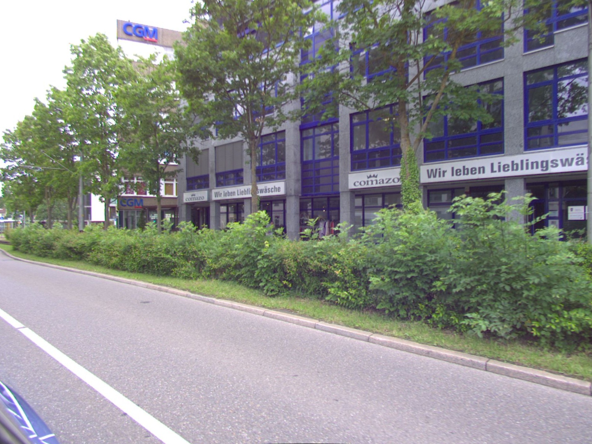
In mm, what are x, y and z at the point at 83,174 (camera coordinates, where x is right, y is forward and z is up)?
(-16310, 28939, 3535)

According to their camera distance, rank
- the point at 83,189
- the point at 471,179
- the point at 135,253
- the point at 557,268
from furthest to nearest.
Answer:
the point at 83,189 > the point at 471,179 > the point at 135,253 > the point at 557,268

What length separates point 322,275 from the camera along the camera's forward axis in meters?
7.03

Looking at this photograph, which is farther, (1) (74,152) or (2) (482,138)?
(1) (74,152)

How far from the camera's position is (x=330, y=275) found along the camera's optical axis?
6.91 m

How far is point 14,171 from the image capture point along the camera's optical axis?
41.9 meters

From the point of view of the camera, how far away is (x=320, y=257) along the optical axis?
680 cm

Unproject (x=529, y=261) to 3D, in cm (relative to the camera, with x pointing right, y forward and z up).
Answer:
(280, 432, -46)

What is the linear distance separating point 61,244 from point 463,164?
1702cm

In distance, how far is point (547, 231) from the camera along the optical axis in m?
4.38

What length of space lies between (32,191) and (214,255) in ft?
142

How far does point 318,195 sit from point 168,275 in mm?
11196

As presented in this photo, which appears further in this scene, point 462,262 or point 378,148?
point 378,148

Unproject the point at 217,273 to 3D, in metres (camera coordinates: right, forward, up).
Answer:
(-1.89, 9.07, -1.23)

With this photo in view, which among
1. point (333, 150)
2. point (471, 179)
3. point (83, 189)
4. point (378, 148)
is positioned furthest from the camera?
point (83, 189)

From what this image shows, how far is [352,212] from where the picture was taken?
18049 mm

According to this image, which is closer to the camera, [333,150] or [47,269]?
[47,269]

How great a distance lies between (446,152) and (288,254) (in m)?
10.4

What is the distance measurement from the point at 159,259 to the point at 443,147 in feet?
37.7

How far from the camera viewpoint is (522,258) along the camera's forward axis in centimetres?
457

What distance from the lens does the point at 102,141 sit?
92.2ft

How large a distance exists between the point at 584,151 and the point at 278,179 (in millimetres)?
14298

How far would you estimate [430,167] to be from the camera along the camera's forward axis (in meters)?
14.9
